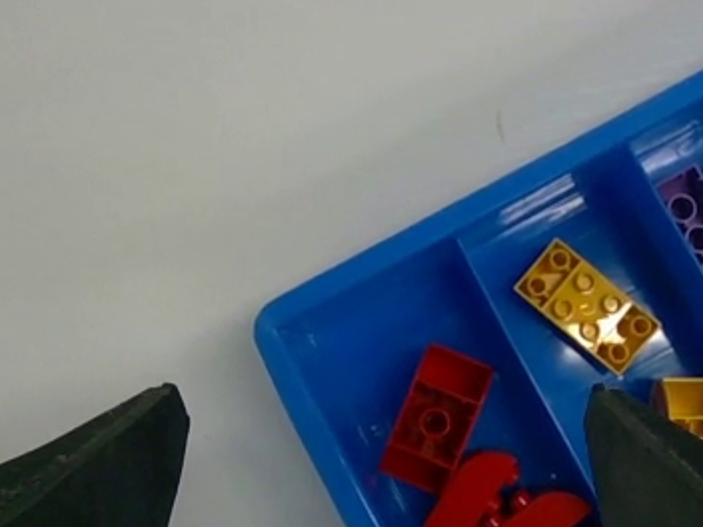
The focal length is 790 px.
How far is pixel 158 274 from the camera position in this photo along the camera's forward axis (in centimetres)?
40.4

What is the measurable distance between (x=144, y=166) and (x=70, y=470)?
12.75 inches

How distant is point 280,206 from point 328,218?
0.025 metres

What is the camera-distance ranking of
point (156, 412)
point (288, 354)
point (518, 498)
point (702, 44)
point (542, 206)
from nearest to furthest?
1. point (156, 412)
2. point (288, 354)
3. point (518, 498)
4. point (542, 206)
5. point (702, 44)

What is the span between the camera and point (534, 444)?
1.168 ft

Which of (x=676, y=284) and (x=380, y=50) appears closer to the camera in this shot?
(x=676, y=284)

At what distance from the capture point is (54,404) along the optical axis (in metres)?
0.402

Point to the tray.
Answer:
(346,412)

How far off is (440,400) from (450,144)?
131mm

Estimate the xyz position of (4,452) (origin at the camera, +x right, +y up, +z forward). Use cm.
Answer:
(-17.4, -9.5, 40.2)

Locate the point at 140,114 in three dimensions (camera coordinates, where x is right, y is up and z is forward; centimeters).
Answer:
(-10.7, 7.6, 41.6)

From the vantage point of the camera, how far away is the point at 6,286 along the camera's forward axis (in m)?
0.413

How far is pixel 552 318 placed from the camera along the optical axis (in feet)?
1.158

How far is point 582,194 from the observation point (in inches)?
14.53

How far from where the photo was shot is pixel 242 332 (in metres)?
0.395

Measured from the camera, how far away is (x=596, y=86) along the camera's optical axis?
1.276ft

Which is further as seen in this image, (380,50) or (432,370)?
(380,50)

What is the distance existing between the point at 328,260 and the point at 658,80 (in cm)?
18.8
